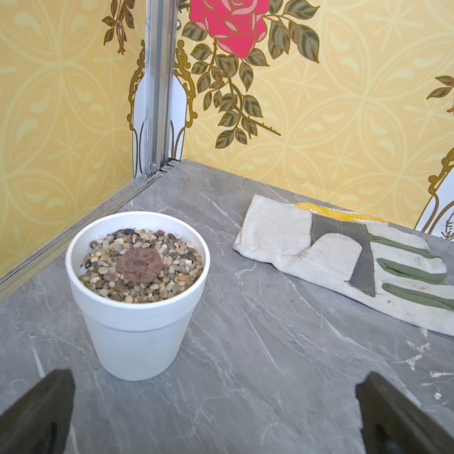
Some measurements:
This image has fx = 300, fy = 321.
Suppose a sheet of paper hides the photo's right half. Would most of the white gravel pot at (x=136, y=293) be hidden?
no
Should the operator aim the camera further left or right to push the white gravel pot at (x=136, y=293) out of the frame sooner?
right
